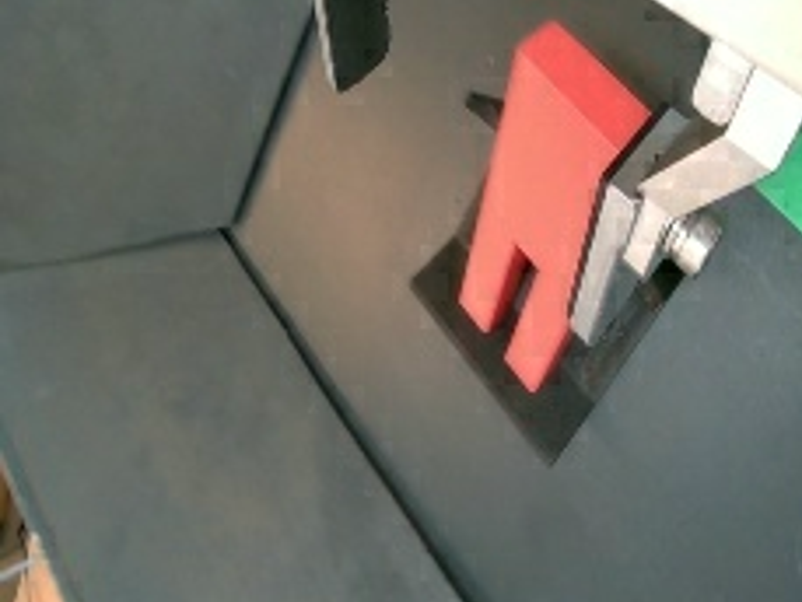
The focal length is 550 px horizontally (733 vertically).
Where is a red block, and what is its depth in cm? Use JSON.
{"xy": [565, 127], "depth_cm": 21.6}
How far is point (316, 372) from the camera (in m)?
0.445
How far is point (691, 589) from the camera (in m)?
0.313
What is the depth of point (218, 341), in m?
0.446
